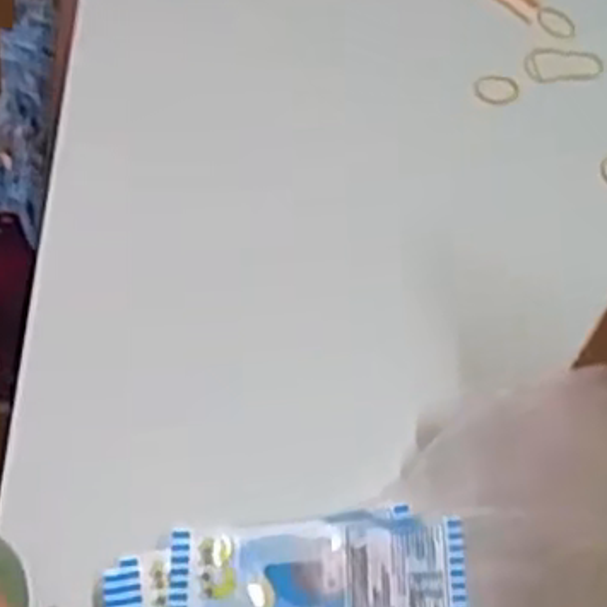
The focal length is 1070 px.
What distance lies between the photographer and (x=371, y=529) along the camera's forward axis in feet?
1.260

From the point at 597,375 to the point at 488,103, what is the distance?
23.4cm

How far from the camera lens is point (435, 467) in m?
0.412

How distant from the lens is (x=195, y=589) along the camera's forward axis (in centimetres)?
38.0

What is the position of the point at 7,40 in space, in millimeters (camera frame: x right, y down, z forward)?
(-192, -173, 734)

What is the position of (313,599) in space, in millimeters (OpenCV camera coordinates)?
(4, 104, 379)

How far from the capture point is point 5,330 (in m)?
0.636

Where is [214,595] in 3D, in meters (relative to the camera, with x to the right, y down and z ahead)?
(-0.030, 0.102, 0.379)

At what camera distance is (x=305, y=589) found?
0.380m

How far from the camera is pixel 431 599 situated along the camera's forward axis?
1.226 ft

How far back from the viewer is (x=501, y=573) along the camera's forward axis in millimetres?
383

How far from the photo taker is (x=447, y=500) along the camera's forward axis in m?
0.404

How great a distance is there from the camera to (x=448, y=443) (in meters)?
0.412
